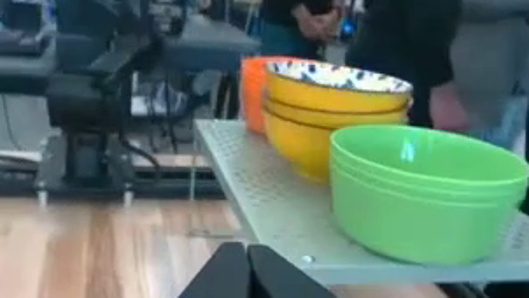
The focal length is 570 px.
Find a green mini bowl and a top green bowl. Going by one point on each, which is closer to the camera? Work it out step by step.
Green mini bowl: pixel (412, 228), depth ≈ 32.2 cm
Top green bowl: pixel (428, 158), depth ≈ 40.2 cm
Comparison: 32.2 < 40.2
Closer: green mini bowl
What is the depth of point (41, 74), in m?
1.189
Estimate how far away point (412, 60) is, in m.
1.290
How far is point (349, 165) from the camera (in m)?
0.338
